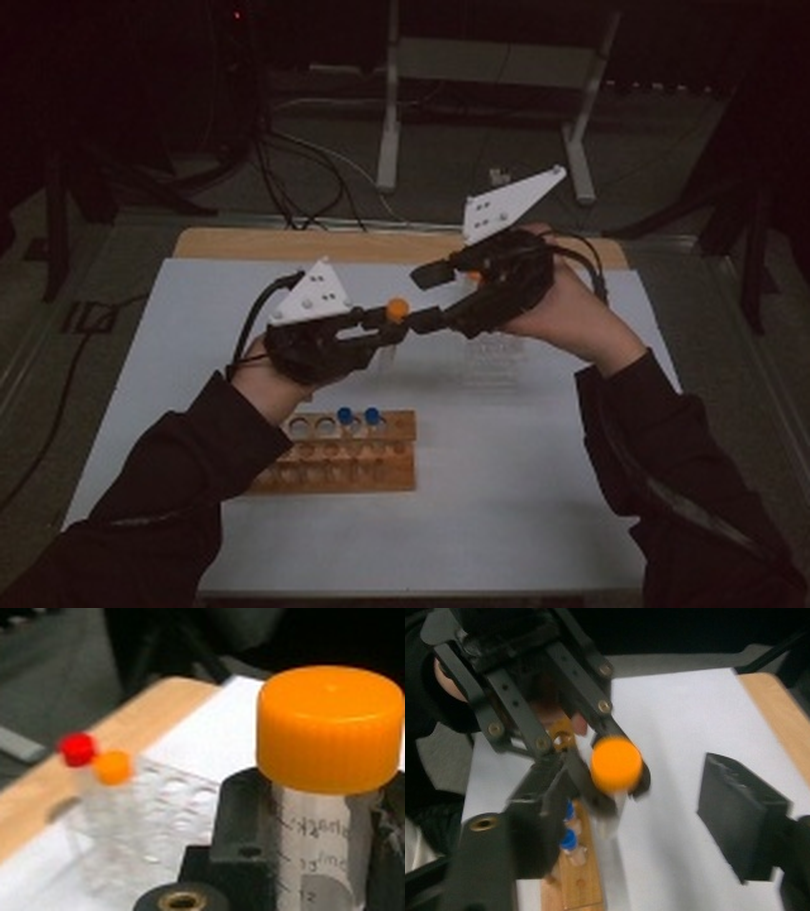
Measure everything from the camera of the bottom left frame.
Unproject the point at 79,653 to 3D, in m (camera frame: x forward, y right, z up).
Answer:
(2.223, -0.454, 0.396)

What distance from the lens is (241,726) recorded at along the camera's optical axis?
0.563 meters

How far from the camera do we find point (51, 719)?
1.844 metres

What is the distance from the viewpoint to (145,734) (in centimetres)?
60.5

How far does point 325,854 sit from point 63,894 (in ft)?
1.193

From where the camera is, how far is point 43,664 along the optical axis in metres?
2.182

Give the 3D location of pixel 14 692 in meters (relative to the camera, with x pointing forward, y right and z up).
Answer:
(2.011, -0.630, 0.222)

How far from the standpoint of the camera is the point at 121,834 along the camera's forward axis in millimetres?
355

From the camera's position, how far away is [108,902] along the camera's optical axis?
401mm

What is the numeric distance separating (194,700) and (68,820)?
0.231 metres

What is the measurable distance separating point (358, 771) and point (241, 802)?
0.020 metres

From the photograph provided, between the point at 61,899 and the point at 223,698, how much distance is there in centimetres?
28.8

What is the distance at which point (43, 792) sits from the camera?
54.7cm

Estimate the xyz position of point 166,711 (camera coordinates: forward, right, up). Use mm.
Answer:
(640, -38, 53)

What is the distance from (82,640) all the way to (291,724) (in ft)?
7.663

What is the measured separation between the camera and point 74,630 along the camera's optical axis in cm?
241.7

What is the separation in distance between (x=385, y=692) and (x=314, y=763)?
0.049 ft

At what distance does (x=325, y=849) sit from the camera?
3.06 inches
